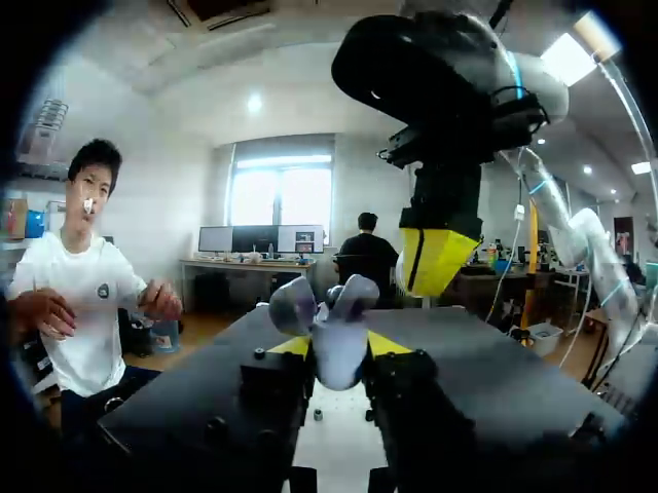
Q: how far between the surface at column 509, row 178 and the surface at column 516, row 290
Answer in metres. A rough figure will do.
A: ~2.2 metres.
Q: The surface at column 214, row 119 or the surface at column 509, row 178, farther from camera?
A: The surface at column 509, row 178.
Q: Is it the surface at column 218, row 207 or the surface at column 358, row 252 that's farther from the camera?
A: The surface at column 218, row 207.
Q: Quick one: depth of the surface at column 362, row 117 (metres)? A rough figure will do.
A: ~2.4 metres.
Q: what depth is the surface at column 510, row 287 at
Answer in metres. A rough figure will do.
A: ~1.4 metres.
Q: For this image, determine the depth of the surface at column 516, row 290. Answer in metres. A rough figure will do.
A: ~1.3 metres.
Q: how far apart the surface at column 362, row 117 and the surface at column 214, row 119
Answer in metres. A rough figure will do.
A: ~2.0 metres.
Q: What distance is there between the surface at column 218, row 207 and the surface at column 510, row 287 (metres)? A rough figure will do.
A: ~3.7 metres.
